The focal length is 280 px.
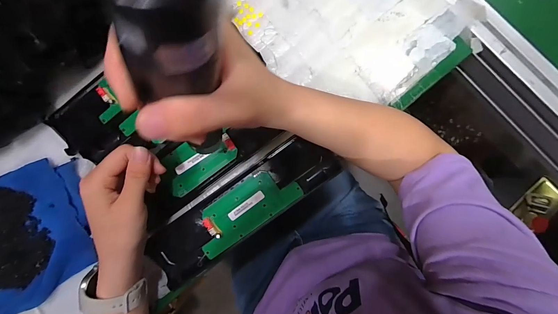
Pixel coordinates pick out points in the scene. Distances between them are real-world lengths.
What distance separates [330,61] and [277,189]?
173 millimetres

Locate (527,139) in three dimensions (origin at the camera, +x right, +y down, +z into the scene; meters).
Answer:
(0.350, -0.025, 0.390)

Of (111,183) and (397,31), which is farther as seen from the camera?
(397,31)

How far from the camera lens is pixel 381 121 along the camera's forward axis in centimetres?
26.4

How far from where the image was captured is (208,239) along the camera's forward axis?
334 millimetres

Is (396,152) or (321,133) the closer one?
(321,133)

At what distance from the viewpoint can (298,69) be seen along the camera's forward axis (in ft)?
1.142

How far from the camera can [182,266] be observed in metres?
0.325

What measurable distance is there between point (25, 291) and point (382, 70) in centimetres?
51.6

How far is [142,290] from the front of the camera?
0.287 meters

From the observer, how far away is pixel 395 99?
0.345 meters

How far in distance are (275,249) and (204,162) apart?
0.770 ft

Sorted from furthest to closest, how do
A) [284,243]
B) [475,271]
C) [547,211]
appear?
[547,211]
[284,243]
[475,271]

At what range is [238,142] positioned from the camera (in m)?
0.345

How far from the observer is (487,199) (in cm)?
25.2

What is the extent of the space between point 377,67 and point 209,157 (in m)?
0.236

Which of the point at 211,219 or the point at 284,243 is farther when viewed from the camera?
the point at 284,243

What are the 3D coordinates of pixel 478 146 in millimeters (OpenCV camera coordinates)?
(644, -33, 890)

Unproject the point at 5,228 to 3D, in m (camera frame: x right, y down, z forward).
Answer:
(-0.337, 0.088, 0.340)

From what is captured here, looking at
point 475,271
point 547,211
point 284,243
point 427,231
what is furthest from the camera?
point 547,211

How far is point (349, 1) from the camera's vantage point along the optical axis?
35.2 centimetres

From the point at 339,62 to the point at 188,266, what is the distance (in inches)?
12.17

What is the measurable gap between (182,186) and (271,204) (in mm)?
110
